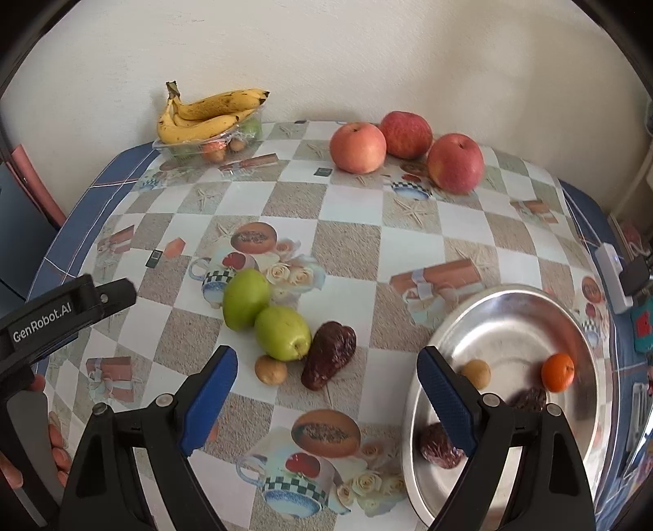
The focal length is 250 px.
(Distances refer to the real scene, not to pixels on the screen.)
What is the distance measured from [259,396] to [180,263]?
17.2 centimetres

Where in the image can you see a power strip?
[611, 278]

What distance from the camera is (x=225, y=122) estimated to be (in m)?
0.301

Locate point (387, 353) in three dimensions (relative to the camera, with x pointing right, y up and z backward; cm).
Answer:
(5.2, -6.0, -19.7)

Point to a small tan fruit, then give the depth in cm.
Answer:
(271, 369), 17.6 cm

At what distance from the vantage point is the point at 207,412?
7.5cm

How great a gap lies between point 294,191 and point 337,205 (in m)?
0.059

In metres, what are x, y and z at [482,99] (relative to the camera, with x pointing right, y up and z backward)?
(0.263, 0.305, -0.275)

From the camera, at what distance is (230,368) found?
0.103 meters

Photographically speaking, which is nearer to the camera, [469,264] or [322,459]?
[322,459]

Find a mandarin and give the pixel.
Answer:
[558, 371]

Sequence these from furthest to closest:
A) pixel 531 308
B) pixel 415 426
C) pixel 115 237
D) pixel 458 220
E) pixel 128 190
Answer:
pixel 128 190 → pixel 115 237 → pixel 458 220 → pixel 531 308 → pixel 415 426

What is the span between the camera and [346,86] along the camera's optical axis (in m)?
0.328

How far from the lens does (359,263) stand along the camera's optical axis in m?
0.236

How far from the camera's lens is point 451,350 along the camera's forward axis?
0.182 metres

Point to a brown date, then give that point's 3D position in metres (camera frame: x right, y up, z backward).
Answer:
[331, 367], at (0.004, -0.063, -0.174)

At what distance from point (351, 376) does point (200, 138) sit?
37.6 centimetres

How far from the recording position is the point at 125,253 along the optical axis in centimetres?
26.6

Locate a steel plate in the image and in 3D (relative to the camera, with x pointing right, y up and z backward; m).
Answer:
(509, 311), at (0.173, -0.028, -0.188)

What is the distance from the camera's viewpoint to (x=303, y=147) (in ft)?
1.140

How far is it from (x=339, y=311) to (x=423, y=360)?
11.8 cm

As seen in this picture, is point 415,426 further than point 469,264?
No
